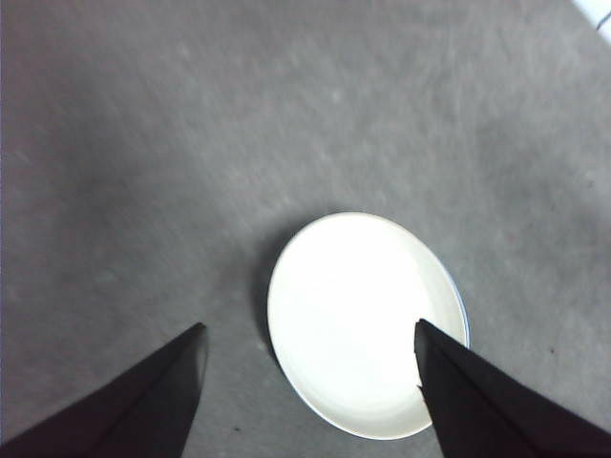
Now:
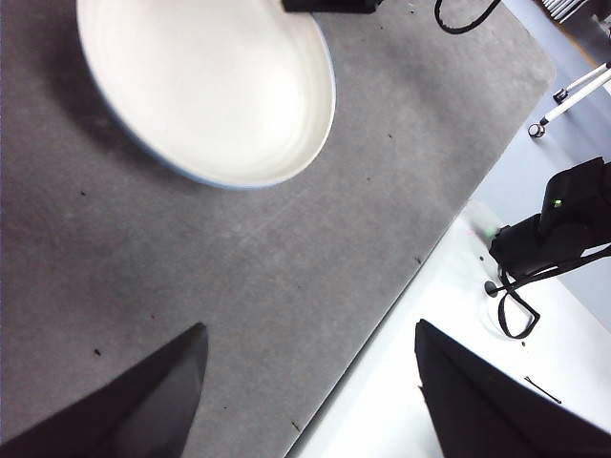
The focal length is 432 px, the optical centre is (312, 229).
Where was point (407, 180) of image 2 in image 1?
hidden
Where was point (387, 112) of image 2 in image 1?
[549, 317]
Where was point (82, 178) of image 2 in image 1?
[232, 410]
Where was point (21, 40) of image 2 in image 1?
[202, 257]
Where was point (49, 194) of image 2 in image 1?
[202, 428]
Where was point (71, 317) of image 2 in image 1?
out of view
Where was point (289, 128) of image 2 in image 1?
hidden
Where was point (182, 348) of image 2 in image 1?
on the gripper
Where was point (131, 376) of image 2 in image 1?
on the gripper
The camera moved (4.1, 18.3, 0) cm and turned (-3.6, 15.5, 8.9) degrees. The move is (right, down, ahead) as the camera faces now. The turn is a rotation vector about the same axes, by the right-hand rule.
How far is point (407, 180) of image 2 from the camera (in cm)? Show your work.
In image 1: hidden, so can't triangulate
Depth by eye ~ 51.6 cm
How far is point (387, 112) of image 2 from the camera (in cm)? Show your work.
In image 1: (549, 317)
Lens distortion: small
Without the rotation = (549, 317) rotated by (3.6, -15.5, -8.9) degrees = (420, 257)
Shift in y = 257 - 112 = 145 px
Pixels from centre = 257 - 229 = 28 px
Depth = (focal length * move down - pixels from centre * move ahead) / shift = (432 * 18.3 - 28 * 0) / 145 = (7905.6 - 0) / 145 = 7905.6 / 145 = 54.5 cm
